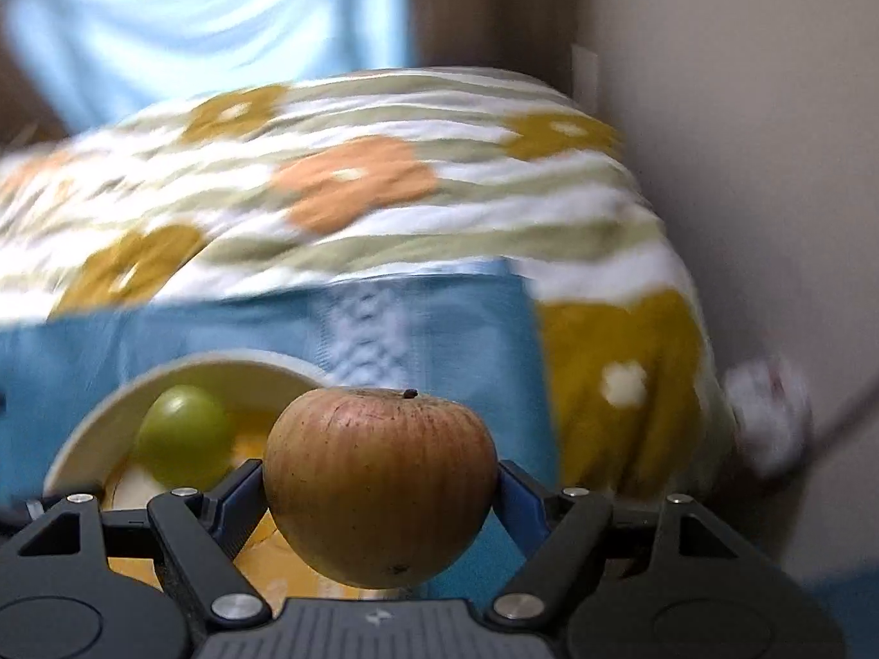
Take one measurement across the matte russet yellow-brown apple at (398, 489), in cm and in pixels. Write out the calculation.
True span ≈ 5.9 cm
Opposite edges: (264, 485), (495, 493)
Span in pixels = sqrt((495 - 264)^2 + (493 - 485)^2) = 231 px
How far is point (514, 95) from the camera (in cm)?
93.0
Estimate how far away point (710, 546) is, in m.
0.066
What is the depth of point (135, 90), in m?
1.297
